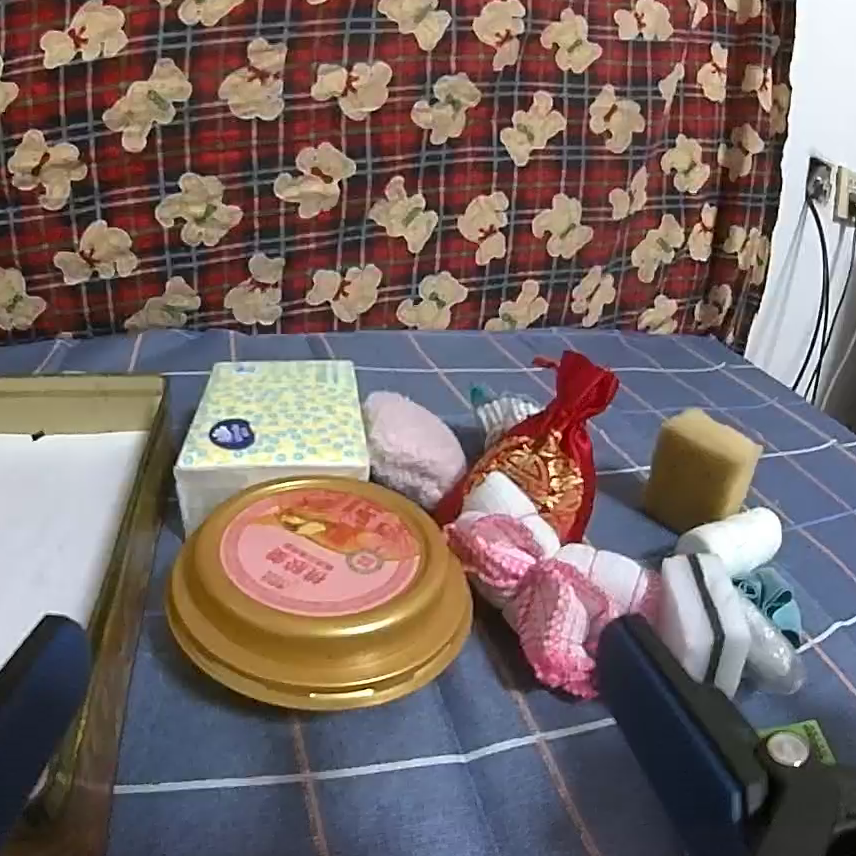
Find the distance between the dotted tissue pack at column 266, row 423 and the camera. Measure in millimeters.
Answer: Roughly 306 mm from the viewpoint.
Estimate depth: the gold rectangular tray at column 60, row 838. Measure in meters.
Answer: Around 0.132 m.
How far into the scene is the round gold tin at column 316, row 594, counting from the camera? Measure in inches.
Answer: 8.0 in from the camera.
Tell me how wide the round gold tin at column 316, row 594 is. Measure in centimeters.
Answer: 11.3 cm
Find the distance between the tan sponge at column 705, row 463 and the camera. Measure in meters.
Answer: It's 0.302 m away.
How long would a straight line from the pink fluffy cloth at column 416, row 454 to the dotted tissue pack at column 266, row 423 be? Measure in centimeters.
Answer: Approximately 7.8 cm.
